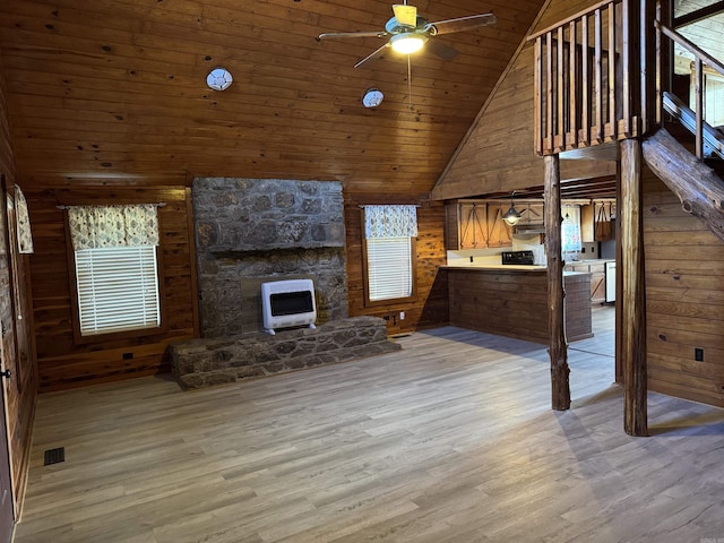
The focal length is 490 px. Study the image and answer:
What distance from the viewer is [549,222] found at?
14.3ft

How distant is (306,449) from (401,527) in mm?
1298

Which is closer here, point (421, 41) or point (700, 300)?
point (421, 41)

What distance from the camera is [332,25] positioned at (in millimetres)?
5047

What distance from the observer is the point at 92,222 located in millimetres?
5844

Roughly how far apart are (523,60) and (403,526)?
18.9 ft

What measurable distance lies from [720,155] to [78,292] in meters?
6.53

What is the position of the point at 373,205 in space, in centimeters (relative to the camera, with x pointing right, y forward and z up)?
(19, 788, 107)

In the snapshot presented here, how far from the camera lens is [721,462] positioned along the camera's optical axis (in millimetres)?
3254

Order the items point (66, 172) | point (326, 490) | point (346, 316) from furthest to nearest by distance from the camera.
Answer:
point (346, 316) → point (66, 172) → point (326, 490)

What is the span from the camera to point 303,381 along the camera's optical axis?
18.5ft

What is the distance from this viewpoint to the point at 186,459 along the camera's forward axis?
3699mm

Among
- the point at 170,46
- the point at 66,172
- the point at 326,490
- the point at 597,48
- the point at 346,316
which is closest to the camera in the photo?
the point at 326,490

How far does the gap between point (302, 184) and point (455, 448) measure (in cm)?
455

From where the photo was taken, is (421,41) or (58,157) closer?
(421,41)

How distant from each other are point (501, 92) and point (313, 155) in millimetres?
2703

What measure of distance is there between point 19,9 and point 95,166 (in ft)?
6.43

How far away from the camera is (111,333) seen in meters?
6.02

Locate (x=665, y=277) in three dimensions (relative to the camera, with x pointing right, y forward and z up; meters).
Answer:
(2.83, 4.55, -0.06)

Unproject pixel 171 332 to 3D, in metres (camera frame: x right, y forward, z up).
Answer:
(-2.49, 6.37, -0.79)

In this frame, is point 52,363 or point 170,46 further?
point 52,363

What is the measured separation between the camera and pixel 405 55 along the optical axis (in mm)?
5512

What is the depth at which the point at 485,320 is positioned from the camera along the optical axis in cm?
793
